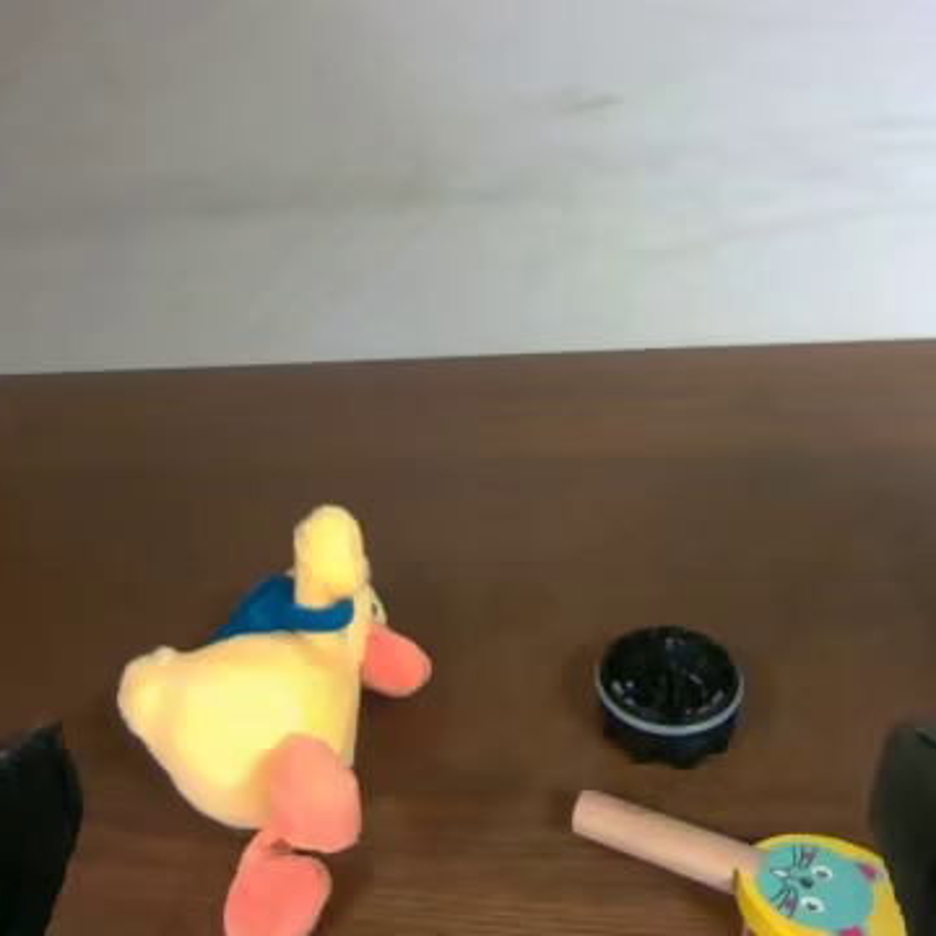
Give the distance from the end effector fingertips to the yellow plush duck located at 271,729. Measure in centimeters.
=> 19.0 cm.
What two moves in the plane at right angles to the fingers would put the TCP in line with the wooden-handled cat rattle located at 765,872? Measure in centimeters.
=> 8.2 cm to the right, 13.9 cm down.
After going 4 cm forward, am I still short of the wooden-handled cat rattle located at 765,872? Answer yes or no.
=> Yes.
Left or right: where is the black round disc located at 669,690 relative to the jaws?
=> Right.
Along the gripper's pointing direction, how far is the fingertip plane from the black round disc located at 669,690? Measure in centimeters.
=> 16.7 cm.
